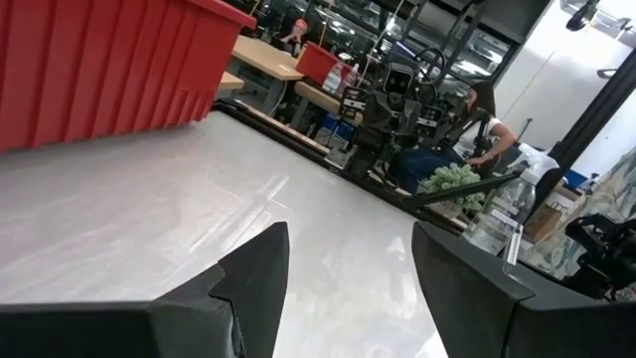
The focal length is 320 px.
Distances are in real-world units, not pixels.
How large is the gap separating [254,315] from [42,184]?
364 mm

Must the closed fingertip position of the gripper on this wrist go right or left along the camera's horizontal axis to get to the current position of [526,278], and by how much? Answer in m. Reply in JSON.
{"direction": "right", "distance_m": 0.032}

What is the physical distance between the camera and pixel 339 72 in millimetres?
2473

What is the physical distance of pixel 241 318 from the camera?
0.063 metres

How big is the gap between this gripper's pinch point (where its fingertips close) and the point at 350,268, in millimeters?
358

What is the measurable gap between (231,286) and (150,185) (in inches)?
15.38

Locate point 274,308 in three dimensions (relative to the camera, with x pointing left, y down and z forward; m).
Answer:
(0.013, 0.035, 0.087)

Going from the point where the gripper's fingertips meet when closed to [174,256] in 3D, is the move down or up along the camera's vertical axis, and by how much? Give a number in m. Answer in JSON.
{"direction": "down", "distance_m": 0.054}

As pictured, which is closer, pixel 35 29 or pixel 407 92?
pixel 35 29

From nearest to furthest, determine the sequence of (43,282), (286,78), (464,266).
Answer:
(464,266)
(43,282)
(286,78)

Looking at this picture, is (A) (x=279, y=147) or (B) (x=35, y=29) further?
(A) (x=279, y=147)

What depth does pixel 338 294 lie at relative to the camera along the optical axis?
0.387 meters

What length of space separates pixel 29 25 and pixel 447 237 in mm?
346

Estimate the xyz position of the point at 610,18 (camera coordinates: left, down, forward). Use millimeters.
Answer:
(-3197, -1803, 3521)

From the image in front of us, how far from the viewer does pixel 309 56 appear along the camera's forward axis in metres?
2.427

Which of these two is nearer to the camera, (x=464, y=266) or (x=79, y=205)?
(x=464, y=266)

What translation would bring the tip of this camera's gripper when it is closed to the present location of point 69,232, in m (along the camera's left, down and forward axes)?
(0.235, 0.026, 0.175)

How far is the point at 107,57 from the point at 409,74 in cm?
48.1

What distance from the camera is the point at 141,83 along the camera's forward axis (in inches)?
15.57

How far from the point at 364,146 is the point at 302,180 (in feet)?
0.606

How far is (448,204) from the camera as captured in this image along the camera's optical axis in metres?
0.818

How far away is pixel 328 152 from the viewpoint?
0.875 metres

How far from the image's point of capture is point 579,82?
3679 mm

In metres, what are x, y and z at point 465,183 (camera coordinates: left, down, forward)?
(-0.350, 0.004, 0.776)

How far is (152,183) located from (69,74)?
0.149 m

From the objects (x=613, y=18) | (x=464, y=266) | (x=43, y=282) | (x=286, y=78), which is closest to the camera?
(x=464, y=266)

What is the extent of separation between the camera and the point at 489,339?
0.065 metres
